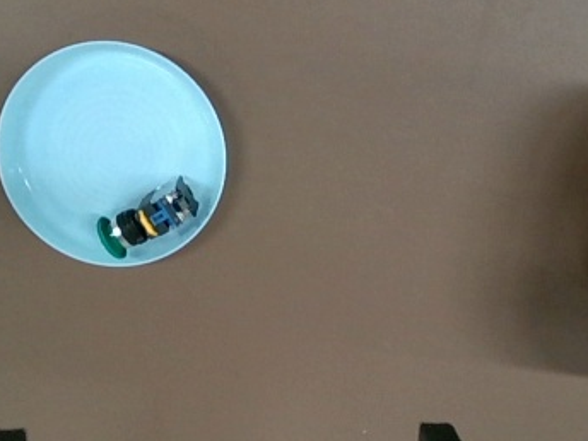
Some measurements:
light blue plate pixel: (60, 139)
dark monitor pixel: not in view
green-capped switch (x, y): (149, 221)
